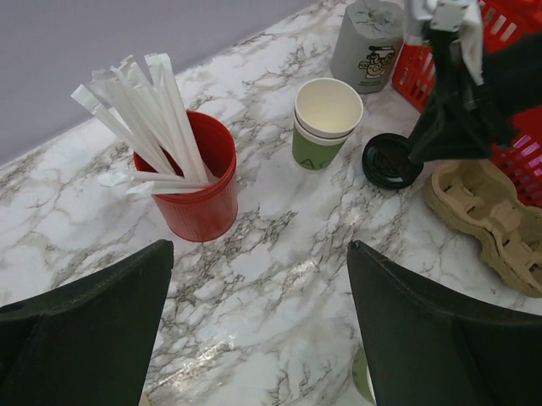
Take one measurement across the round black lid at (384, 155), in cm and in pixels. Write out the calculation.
True span ≈ 9.3 cm
Edge pixels: (373, 137), (405, 187)
Apparent span = √((405 - 373)² + (187 - 137)²) = 59 px
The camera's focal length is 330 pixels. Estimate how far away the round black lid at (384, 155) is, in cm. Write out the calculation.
Distance = focal length · true span / apparent span = 330 · 9.3 / 59 = 52.0 cm
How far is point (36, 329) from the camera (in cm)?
6.4
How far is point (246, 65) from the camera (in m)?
0.607
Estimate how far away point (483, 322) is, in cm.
5.9
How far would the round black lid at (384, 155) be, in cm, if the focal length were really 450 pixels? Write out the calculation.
Distance = focal length · true span / apparent span = 450 · 9.3 / 59 = 70.9 cm
